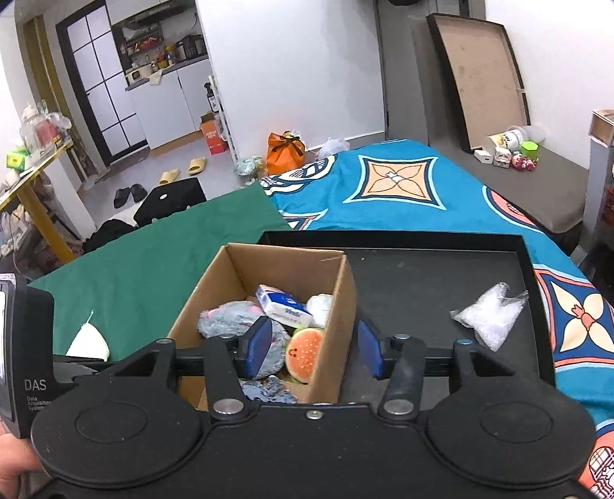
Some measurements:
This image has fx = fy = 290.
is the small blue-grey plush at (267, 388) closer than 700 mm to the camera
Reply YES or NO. YES.
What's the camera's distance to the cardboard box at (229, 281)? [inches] Close to 13.9 in.
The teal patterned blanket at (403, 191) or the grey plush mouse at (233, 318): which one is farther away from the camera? It would be the teal patterned blanket.
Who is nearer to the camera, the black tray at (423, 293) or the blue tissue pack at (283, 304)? That would be the blue tissue pack.
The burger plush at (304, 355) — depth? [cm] Estimated at 28.2 cm.
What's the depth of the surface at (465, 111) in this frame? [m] About 0.622 m.
